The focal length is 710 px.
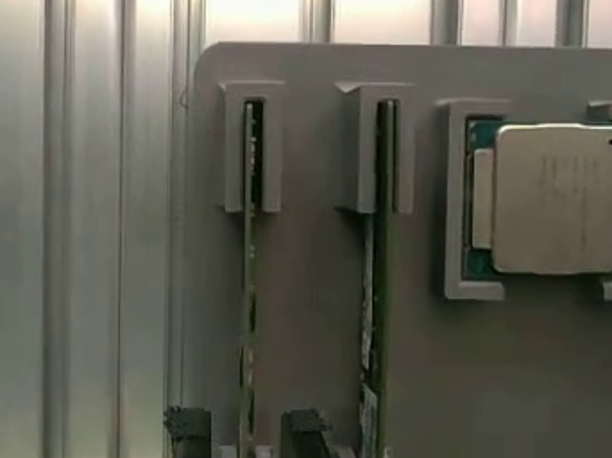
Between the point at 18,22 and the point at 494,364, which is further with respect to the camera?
the point at 494,364

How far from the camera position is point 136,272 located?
218 mm

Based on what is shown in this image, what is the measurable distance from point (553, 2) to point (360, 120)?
0.083 metres

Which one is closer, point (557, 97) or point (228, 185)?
point (228, 185)

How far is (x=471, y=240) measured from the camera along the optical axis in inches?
8.31

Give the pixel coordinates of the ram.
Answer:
(253, 238)

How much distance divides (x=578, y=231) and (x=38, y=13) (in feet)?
0.568

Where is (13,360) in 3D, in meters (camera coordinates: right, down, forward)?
(-0.093, 0.042, 0.214)

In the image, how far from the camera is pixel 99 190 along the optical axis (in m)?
0.215

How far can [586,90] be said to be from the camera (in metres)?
0.225

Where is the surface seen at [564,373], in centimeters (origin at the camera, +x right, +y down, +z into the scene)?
(8.0, 4.5, 23.1)

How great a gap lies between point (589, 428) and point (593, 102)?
102 millimetres

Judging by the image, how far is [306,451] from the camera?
131 millimetres

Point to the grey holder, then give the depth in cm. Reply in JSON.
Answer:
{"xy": [317, 292], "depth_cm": 21.7}

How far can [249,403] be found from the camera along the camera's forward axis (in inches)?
8.00

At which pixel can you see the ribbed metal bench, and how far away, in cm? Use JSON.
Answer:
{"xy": [6, 131], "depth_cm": 20.8}

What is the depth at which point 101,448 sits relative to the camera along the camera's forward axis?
0.221 metres

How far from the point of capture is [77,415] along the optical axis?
219mm

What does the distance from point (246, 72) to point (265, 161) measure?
0.117 ft
